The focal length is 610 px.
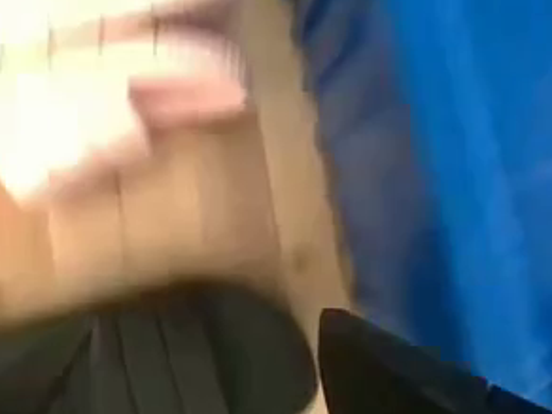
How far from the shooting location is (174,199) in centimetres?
35.6

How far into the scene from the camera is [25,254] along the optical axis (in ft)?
1.12

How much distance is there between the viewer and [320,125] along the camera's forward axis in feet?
1.17

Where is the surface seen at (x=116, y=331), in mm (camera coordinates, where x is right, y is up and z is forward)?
(-85, -66, 318)

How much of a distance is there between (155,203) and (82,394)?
279mm

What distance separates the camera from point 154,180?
35.4cm

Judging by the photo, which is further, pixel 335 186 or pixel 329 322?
pixel 335 186

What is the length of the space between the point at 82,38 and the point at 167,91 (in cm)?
4.5

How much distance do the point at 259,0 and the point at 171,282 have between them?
0.17 m

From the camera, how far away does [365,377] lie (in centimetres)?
9.2

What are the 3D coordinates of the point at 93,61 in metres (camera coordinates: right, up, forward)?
(-0.077, 0.062, 0.255)

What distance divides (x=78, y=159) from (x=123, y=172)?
3.38 inches

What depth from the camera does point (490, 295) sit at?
188mm

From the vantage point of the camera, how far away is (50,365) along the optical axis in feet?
0.25

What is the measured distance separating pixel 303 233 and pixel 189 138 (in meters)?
0.09

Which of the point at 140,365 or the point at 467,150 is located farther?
the point at 140,365

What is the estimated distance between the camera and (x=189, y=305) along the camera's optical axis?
330mm

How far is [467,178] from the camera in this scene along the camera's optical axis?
188 mm

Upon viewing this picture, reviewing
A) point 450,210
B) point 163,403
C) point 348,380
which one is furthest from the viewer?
point 163,403

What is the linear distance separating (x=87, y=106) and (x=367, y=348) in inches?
7.80

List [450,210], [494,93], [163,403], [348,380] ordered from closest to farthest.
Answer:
[348,380]
[450,210]
[163,403]
[494,93]

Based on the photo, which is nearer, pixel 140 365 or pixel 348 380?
pixel 348 380

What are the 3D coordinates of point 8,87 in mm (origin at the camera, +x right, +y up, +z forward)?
(-115, 52, 252)
